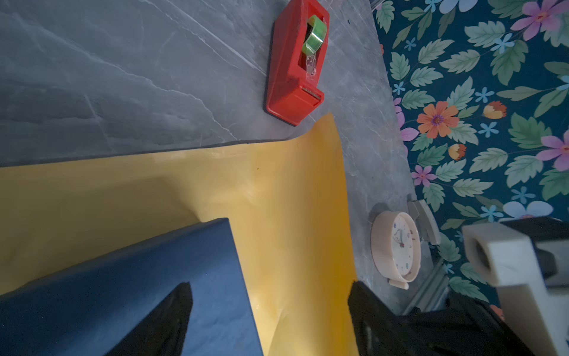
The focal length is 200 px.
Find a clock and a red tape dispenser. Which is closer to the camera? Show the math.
Clock: pixel (396, 241), depth ≈ 38.7 cm
Red tape dispenser: pixel (295, 97), depth ≈ 25.2 cm
Compare the depths: 25.2 < 38.7
Closer: red tape dispenser
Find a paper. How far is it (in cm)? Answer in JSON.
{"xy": [80, 209], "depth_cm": 16.1}
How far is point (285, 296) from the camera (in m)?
0.258
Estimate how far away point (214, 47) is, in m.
0.253
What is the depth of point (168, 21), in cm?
22.6
